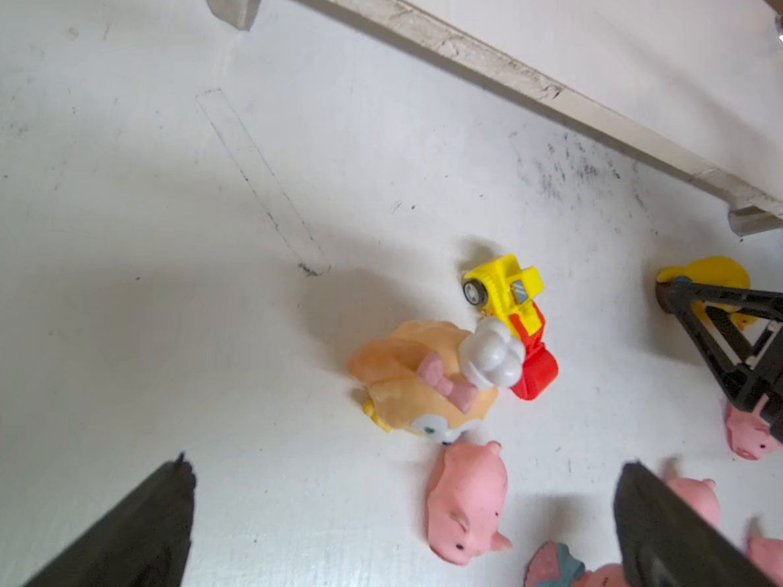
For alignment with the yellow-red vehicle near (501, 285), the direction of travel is right.
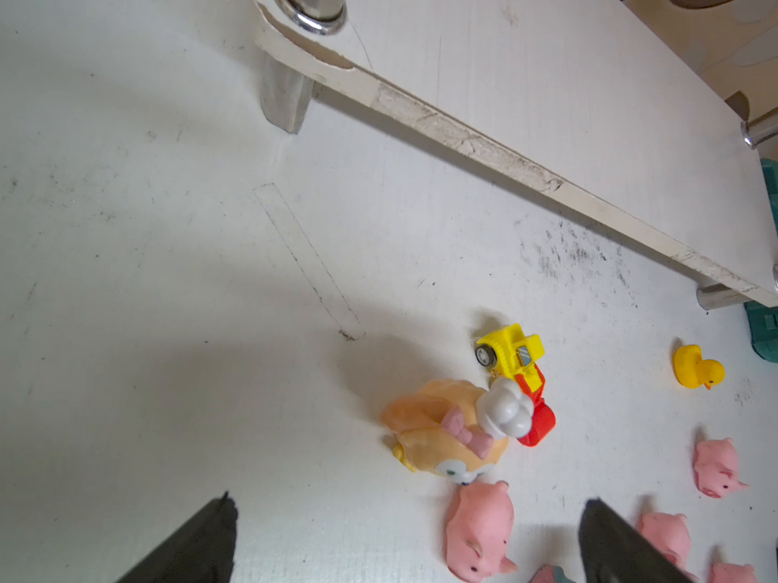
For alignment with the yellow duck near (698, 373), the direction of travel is right.
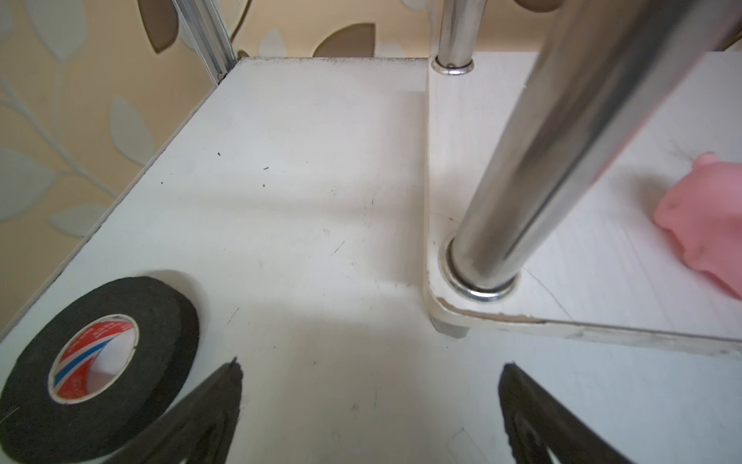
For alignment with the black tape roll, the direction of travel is left.
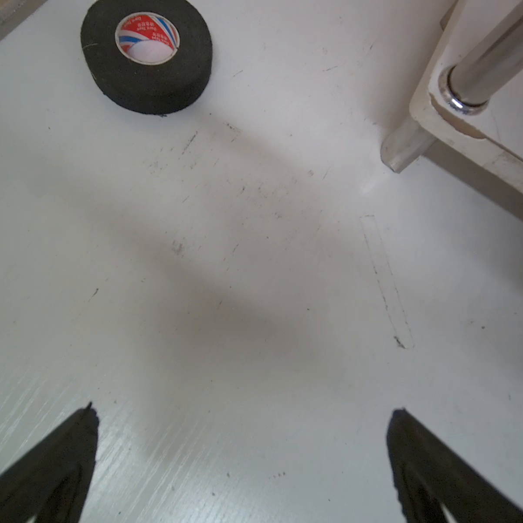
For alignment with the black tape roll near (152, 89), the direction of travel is left.
